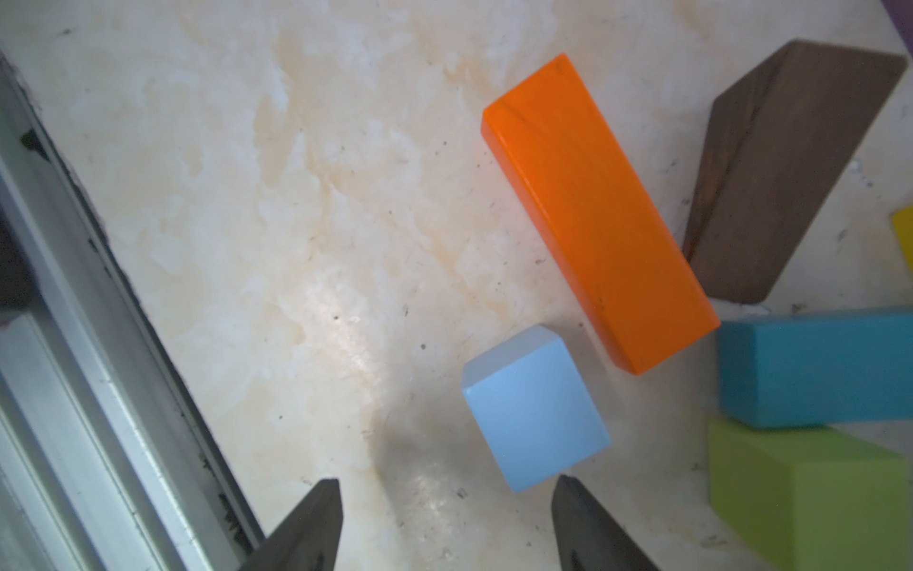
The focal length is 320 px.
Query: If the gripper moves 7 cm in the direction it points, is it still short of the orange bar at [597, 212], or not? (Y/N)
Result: N
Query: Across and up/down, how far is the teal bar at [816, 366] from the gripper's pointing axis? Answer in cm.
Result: 10.8 cm to the right, 3.0 cm up
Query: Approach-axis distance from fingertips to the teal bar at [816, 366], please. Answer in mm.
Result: 16 mm
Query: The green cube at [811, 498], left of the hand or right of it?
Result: Right
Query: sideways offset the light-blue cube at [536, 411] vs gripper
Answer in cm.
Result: 2.3 cm to the right
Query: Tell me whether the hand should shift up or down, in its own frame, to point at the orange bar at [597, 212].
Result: Up
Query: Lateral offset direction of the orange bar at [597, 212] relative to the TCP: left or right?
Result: Right
